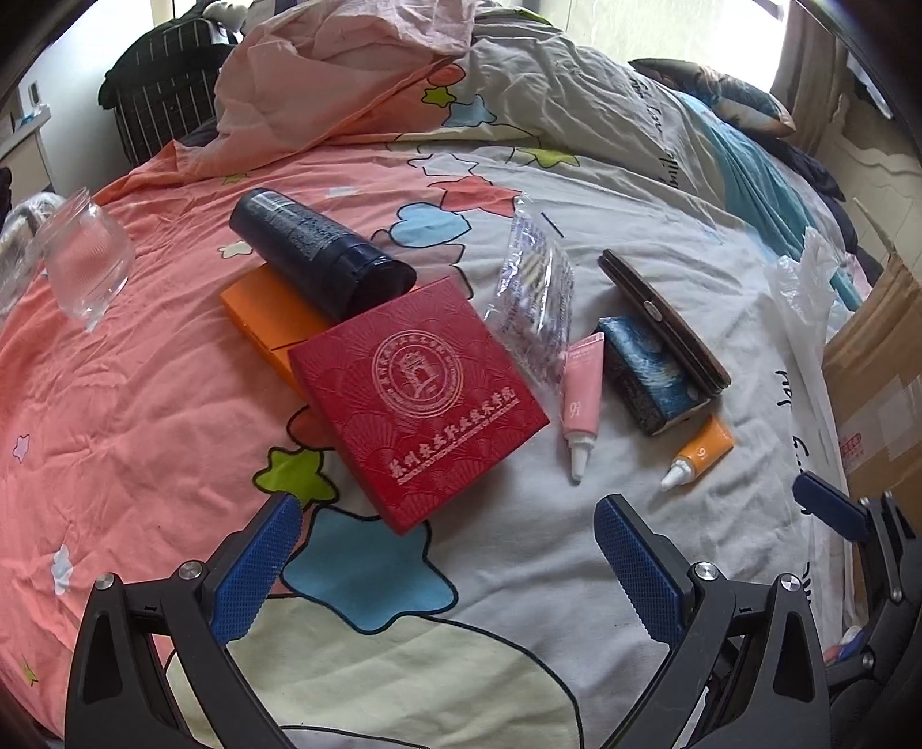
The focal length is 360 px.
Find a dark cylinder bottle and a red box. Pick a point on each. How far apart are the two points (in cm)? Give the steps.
Dark cylinder bottle: at (320, 257), depth ≈ 14.0 cm
Red box: at (418, 398), depth ≈ 11.4 cm
Offset across the image ≈ 7.7 cm
Depth offset = 14.0 - 11.4 = 2.6 cm
Distance = sqrt(offset across the image^2 + depth offset^2) = sqrt(7.7^2 + 2.6^2) = 8.1 cm
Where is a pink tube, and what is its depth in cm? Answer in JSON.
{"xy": [582, 392], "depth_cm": 15.5}
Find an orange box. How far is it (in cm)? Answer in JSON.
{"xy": [271, 320], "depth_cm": 15.6}
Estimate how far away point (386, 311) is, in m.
0.120
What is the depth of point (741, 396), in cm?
17.5
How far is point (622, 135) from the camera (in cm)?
30.2
